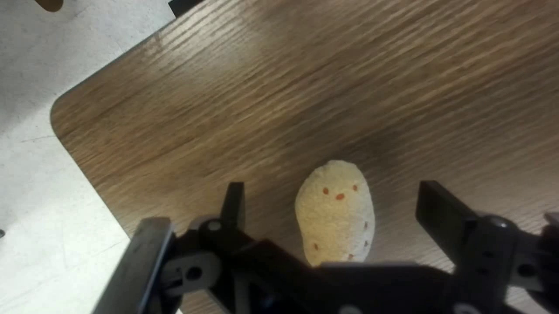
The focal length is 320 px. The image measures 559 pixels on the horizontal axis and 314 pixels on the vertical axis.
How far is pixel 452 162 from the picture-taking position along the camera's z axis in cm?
18.1

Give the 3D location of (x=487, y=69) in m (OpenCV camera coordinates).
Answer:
(0.109, -0.046, 0.168)

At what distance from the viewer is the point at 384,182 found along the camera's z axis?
0.188 metres

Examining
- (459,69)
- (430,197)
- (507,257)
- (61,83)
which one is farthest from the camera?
(61,83)

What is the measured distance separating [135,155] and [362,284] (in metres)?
0.159

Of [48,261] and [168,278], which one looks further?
[48,261]

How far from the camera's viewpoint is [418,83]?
173 mm

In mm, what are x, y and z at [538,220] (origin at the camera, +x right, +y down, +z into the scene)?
(148, 35, 182)

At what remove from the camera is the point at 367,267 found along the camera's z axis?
0.303 ft

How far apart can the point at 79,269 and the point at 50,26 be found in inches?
29.64

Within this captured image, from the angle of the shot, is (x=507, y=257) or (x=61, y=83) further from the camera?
(x=61, y=83)

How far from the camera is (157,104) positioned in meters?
0.187

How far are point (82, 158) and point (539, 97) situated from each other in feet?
0.860

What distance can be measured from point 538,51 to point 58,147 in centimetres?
113.1

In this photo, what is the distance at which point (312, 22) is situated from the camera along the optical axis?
169mm

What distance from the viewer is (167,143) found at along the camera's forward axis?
0.193m

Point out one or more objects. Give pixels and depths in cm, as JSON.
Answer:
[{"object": "wooden table", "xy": [175, 143], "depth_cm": 19.2}, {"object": "pale potato", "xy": [335, 218], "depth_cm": 15.9}]

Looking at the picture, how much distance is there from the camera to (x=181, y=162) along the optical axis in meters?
0.195
